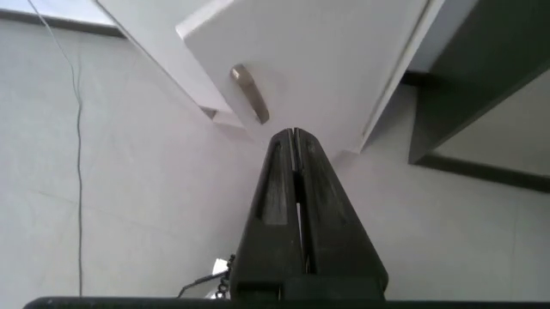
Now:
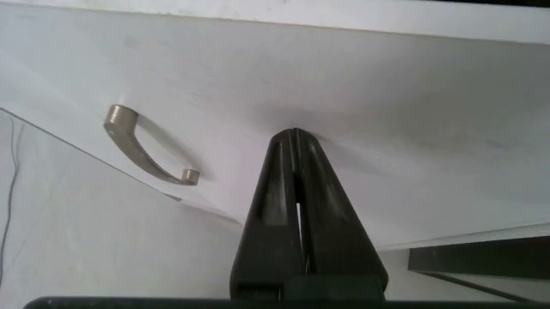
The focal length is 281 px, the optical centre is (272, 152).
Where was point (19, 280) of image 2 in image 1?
[94, 185]
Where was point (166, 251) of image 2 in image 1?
[203, 158]
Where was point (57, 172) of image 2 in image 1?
[112, 103]
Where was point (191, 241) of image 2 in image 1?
[223, 149]
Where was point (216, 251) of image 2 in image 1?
[244, 156]
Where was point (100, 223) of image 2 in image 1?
[150, 139]
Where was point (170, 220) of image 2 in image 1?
[205, 133]
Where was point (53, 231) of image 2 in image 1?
[114, 148]
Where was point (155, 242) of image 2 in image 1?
[194, 151]
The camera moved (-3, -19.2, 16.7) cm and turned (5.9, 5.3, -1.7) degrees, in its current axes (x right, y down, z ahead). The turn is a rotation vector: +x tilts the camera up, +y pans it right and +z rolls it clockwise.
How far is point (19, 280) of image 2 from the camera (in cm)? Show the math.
Match in image 1: (94, 185)
Lens distortion: small
Corrected for the turn = (94, 185) rotated by (-5.9, -5.3, 1.7) degrees = (50, 212)
Disparity in y = 212 - 280 = -68 px
Pixels from centre = 212 - 152 = 60 px
Depth = (focal length * move down - pixels from centre * move ahead) / disparity = (281 * (-19.2) - 60 * 16.7) / (-68) = (-5395.2 - 1002) / (-68) = -6397.2 / (-68) = 94.1 cm
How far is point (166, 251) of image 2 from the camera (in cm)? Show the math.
Match in image 1: (203, 158)
Lens distortion: small
Corrected for the turn = (203, 158) rotated by (-5.9, -5.3, 1.7) degrees = (173, 185)
Disparity in y = 185 - 251 = -66 px
Pixels from centre = 185 - 152 = 33 px
Depth = (focal length * move down - pixels from centre * move ahead) / disparity = (281 * (-19.2) - 33 * 16.7) / (-66) = (-5395.2 - 551.1) / (-66) = -5946.3 / (-66) = 90.1 cm
